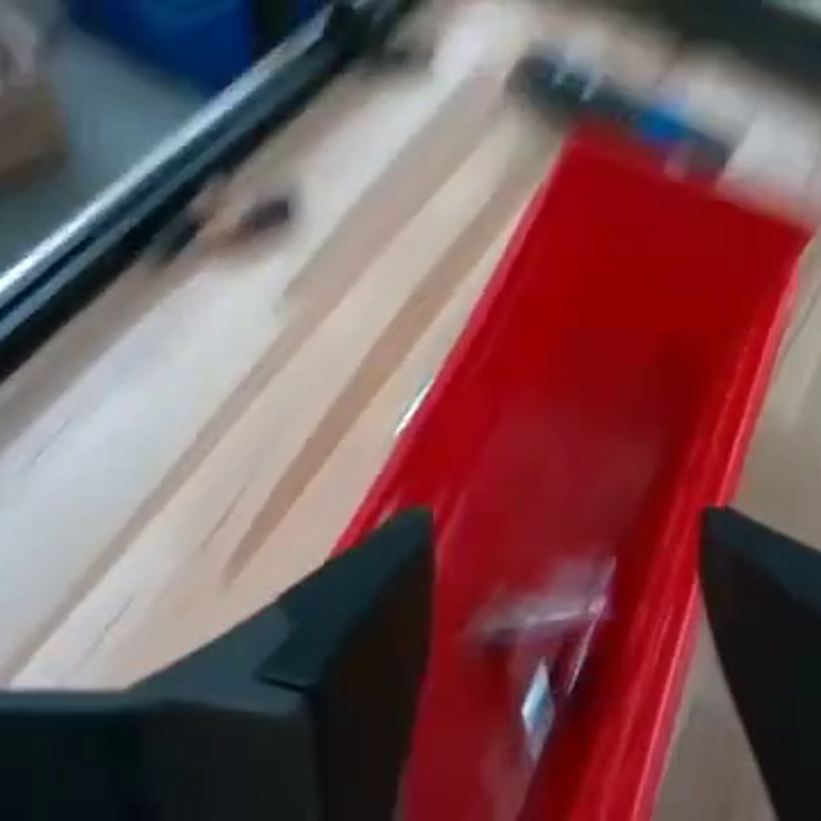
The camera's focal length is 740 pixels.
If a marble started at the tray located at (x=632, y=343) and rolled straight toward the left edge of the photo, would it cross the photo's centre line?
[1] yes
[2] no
1

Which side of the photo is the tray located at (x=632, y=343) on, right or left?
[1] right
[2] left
1

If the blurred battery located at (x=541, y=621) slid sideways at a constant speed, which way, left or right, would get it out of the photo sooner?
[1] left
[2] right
2

